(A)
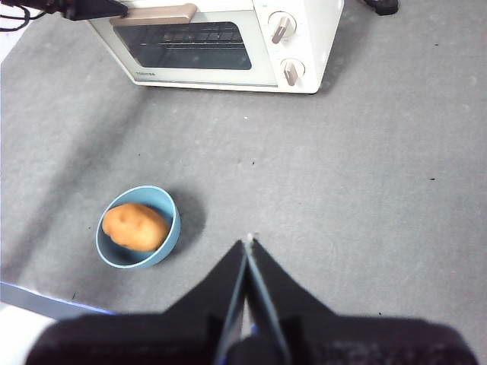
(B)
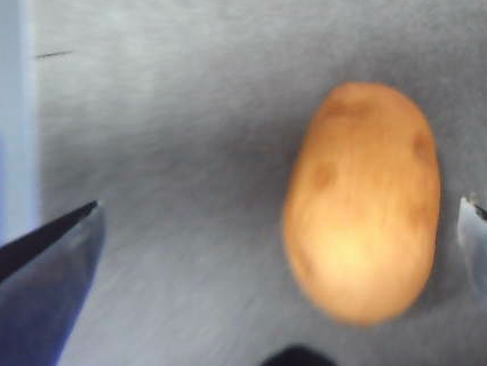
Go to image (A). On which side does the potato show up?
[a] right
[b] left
b
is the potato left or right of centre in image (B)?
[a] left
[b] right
b
